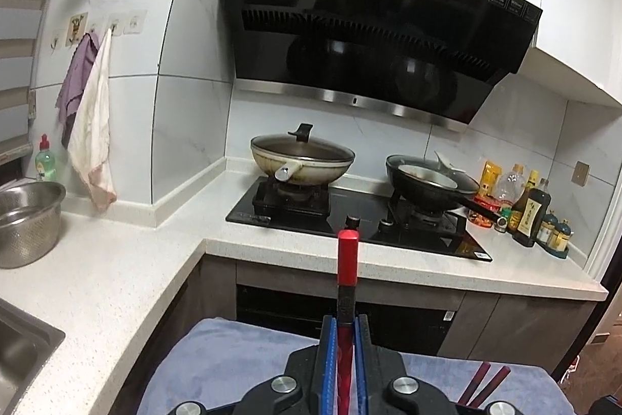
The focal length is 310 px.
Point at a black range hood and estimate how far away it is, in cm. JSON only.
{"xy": [368, 26], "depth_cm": 73.8}
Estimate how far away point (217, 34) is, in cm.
73.4
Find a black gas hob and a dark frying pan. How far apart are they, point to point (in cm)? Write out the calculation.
Black gas hob: pixel (323, 212), depth: about 91.5 cm
Dark frying pan: pixel (433, 186), depth: about 87.4 cm
Gap across the image: about 32.9 cm
Depth gap = 91.5 - 87.4 = 4.1 cm
Distance = sqrt(gap across the image^2 + depth gap^2) = sqrt(32.9^2 + 4.1^2) = 33.2 cm
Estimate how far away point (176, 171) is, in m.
0.743
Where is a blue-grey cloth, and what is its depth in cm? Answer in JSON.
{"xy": [221, 358], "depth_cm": 44.3}
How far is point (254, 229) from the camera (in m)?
0.754
